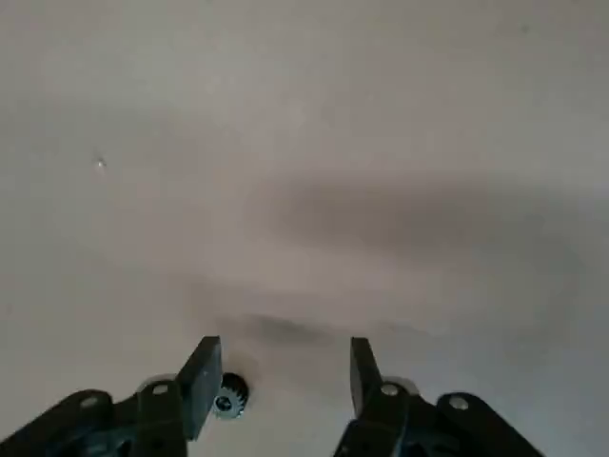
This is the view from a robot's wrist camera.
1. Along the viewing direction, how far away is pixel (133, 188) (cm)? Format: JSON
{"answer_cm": 18.6}
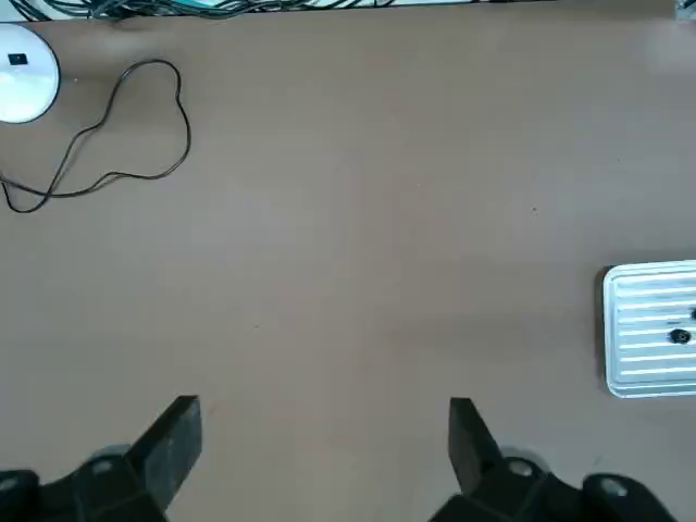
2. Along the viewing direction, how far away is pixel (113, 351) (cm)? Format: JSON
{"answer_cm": 65.8}
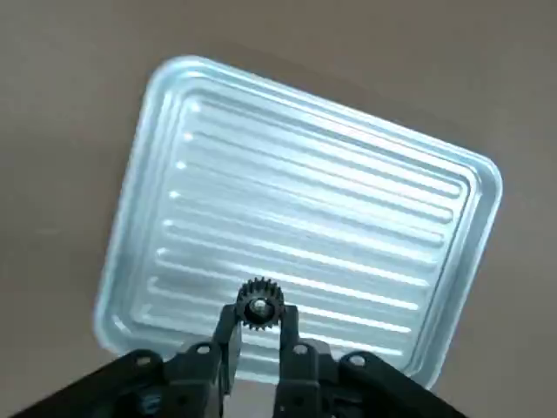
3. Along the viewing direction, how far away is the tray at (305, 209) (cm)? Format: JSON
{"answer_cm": 23.2}
